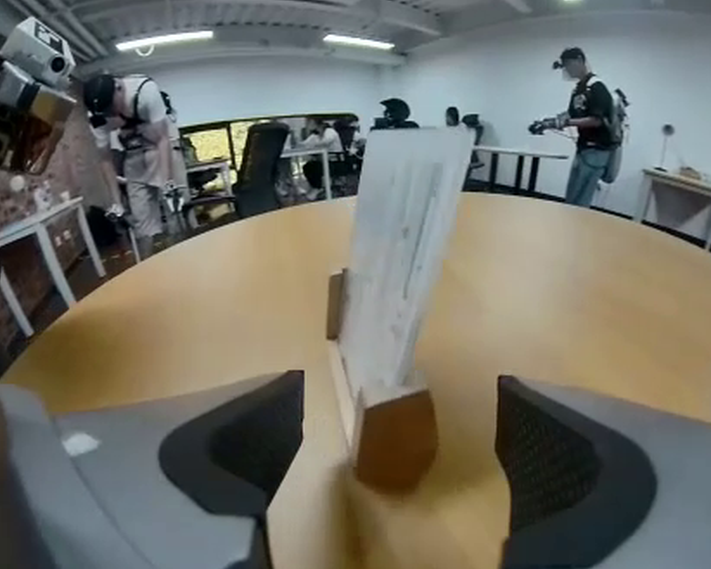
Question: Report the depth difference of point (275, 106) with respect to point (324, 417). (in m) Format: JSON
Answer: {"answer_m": 4.5}

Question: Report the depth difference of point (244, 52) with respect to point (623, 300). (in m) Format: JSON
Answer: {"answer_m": 3.3}

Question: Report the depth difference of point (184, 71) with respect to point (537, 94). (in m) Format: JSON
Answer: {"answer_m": 1.0}

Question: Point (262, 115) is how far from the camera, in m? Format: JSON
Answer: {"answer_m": 4.6}

